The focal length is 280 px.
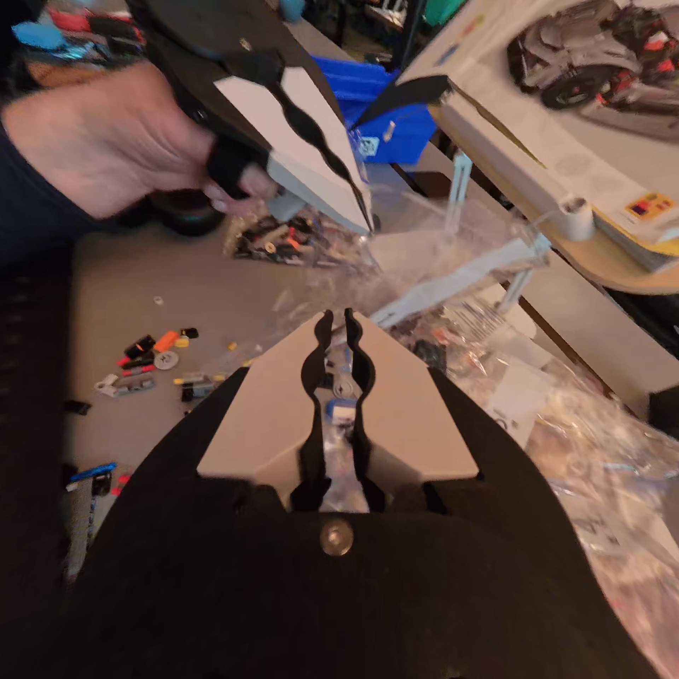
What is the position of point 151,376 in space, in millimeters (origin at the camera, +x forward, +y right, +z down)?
(247, -163, 32)

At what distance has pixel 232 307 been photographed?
30.8cm

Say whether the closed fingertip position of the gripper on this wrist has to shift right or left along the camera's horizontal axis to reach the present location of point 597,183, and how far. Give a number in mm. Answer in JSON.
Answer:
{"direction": "right", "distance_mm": 176}

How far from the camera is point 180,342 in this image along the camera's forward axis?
0.268 metres

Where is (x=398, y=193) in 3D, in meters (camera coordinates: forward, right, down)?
(0.523, 0.109, -0.268)

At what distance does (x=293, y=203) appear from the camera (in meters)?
0.179

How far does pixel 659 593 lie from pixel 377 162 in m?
0.672

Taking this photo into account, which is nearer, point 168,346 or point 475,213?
point 168,346

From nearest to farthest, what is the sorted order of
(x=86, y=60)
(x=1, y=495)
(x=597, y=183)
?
(x=1, y=495), (x=597, y=183), (x=86, y=60)

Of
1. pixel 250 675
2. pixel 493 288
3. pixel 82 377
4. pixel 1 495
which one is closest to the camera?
pixel 250 675

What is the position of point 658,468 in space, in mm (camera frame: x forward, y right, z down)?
(217, 243, 98)

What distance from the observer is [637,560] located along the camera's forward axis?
20.8 centimetres

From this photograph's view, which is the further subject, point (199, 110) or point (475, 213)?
point (475, 213)

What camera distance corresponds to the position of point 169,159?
0.181 meters

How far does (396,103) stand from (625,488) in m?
0.476

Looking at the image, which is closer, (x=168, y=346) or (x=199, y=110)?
(x=199, y=110)

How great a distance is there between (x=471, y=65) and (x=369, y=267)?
0.218 meters

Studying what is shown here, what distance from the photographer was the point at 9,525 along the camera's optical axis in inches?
6.47

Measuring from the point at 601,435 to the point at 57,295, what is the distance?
49.2 cm

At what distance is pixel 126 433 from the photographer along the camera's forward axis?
0.729 feet

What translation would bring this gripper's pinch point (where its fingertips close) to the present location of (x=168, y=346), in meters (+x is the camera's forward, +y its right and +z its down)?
(0.114, -0.160, 0.021)

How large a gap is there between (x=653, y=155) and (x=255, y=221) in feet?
1.203

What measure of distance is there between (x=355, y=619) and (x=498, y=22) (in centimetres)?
49.2

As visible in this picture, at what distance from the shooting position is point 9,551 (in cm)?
15.9

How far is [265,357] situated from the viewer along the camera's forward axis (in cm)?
9.8

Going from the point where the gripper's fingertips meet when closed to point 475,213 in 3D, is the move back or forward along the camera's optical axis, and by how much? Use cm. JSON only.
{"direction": "forward", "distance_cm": 37.6}

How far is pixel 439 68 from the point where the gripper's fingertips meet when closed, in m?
0.375
